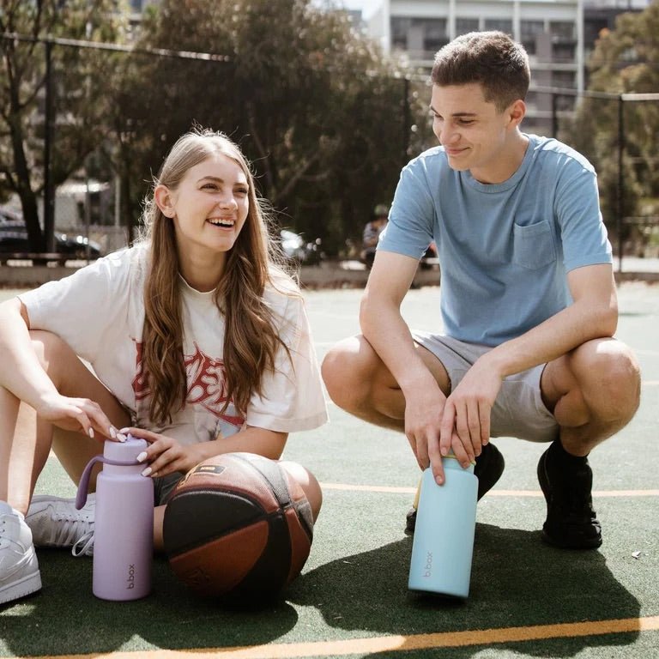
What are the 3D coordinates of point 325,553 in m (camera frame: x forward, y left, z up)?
(2.98, 0.01, -0.68)

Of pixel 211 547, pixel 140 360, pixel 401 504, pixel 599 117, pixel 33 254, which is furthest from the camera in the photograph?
pixel 599 117

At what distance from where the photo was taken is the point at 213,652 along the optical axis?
2.22 meters

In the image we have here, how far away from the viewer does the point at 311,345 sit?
308 centimetres

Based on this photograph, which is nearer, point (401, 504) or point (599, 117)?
point (401, 504)

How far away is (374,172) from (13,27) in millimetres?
7204

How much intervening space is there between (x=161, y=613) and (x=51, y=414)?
60 cm

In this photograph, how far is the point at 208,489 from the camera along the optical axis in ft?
8.14

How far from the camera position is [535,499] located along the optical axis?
12.0ft

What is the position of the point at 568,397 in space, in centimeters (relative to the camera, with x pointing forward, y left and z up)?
(293, -72, -20)

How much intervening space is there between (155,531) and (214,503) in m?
0.44

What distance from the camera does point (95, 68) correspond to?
14.9m

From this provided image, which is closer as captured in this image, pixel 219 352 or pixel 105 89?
pixel 219 352

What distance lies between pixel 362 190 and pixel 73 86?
6.05 m

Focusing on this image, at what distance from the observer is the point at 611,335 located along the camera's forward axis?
2.89m

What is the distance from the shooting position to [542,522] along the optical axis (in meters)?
3.38

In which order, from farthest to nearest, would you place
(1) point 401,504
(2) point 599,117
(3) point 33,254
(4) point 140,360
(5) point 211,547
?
(2) point 599,117, (3) point 33,254, (1) point 401,504, (4) point 140,360, (5) point 211,547

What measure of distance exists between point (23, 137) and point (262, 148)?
157 inches

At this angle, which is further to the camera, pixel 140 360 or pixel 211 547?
pixel 140 360

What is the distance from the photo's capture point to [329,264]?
17484 mm

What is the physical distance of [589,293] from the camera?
2.84m

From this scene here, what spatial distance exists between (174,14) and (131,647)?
1801cm

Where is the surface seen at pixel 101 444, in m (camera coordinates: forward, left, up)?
(3.02, 0.70, -0.35)
